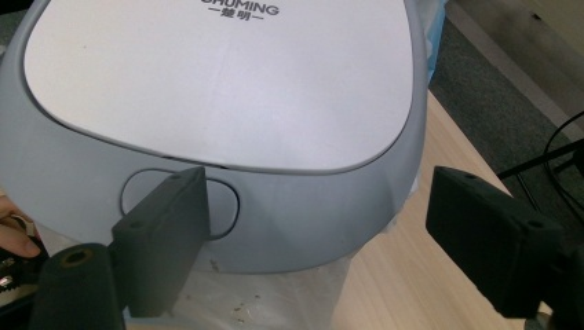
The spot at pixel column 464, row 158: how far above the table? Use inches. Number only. 0.0
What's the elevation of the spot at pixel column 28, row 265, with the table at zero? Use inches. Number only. 3.0
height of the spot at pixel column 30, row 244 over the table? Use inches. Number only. 3.4
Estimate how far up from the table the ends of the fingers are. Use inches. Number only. 9.9
